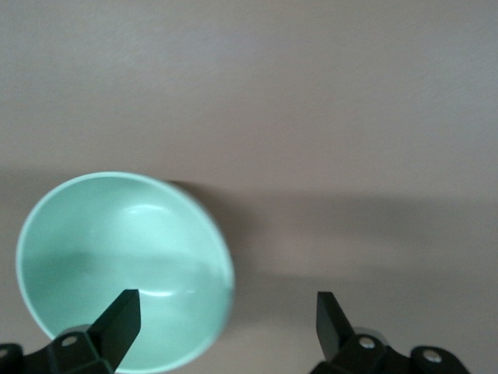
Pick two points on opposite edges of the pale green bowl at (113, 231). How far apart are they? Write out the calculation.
Real size ≈ 13.9 cm
Opposite edges: (26, 219), (226, 318)
Size in pixels = √((226 − 26)² + (318 − 219)²) = 223 px
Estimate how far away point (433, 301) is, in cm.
22.9
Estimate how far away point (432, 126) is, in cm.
20.6
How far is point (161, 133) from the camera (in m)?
0.218
